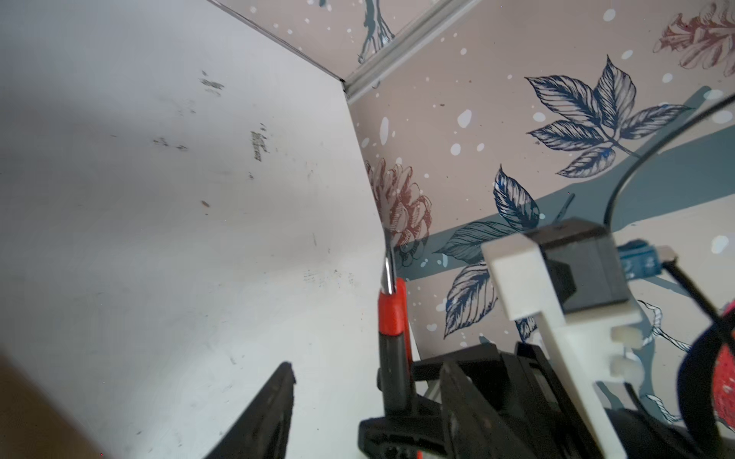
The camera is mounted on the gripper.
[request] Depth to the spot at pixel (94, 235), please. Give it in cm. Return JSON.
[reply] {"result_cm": 22.0}
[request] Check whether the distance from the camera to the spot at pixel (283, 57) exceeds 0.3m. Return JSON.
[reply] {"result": true}
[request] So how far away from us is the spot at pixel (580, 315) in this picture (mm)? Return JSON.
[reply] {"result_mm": 103}
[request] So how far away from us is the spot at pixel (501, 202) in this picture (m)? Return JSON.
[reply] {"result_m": 0.518}
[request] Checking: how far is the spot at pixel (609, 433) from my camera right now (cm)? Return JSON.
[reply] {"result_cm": 10.3}
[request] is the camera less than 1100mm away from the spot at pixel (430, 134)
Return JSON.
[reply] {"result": true}
